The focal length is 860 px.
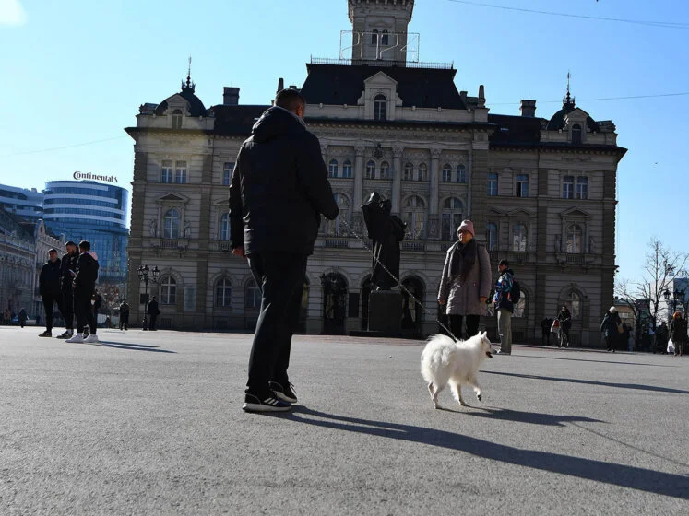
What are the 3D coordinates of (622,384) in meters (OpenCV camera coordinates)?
(3.31, 1.51, 10.15)

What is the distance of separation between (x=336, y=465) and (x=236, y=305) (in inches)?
2201

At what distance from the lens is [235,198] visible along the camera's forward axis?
20.8ft

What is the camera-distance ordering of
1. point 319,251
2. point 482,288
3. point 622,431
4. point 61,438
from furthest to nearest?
1. point 319,251
2. point 482,288
3. point 622,431
4. point 61,438

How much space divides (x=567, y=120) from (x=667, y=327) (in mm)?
17258

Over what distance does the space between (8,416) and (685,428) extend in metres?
4.48

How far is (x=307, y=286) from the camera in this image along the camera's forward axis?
57.5m

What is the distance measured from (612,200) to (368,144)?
18.2 metres

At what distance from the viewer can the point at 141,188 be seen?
60780 mm

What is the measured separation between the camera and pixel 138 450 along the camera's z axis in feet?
14.1

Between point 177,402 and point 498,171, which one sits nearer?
point 177,402

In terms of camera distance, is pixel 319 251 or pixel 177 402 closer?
pixel 177 402

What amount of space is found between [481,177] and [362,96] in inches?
387

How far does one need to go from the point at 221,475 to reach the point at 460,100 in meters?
58.1

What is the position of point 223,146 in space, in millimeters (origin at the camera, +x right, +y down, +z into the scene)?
(-8579, -7967, 61377)

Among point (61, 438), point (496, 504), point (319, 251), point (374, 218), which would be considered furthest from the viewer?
point (319, 251)

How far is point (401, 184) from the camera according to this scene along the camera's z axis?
193 feet

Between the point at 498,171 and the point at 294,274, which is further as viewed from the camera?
the point at 498,171

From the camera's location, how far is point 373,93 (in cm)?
5884

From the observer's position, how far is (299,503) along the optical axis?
333cm

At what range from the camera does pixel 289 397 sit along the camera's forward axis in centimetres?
639

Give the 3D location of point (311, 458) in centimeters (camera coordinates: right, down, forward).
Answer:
(-16, 98, 422)

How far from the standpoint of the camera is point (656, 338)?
48783 millimetres
